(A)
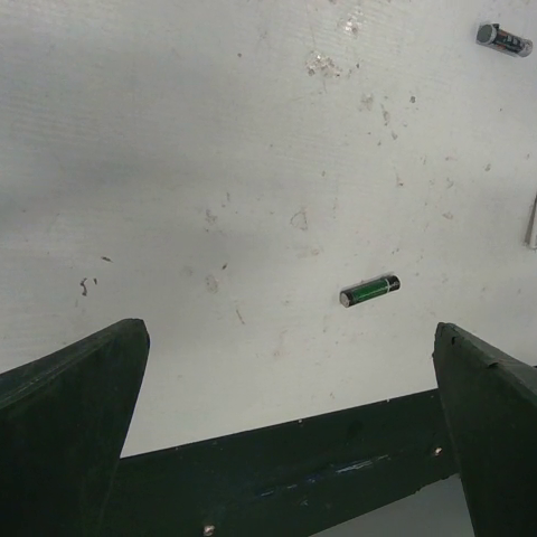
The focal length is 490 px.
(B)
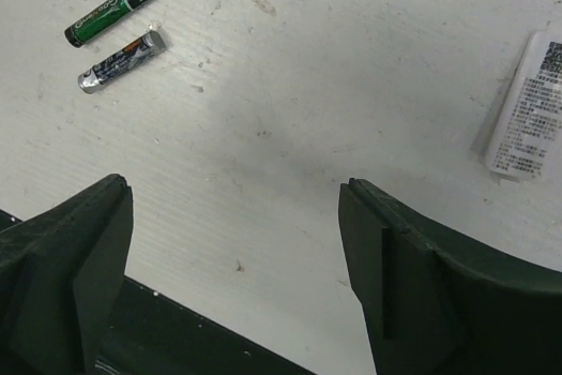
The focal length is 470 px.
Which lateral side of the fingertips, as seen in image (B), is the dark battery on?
left

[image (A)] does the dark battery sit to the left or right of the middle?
right

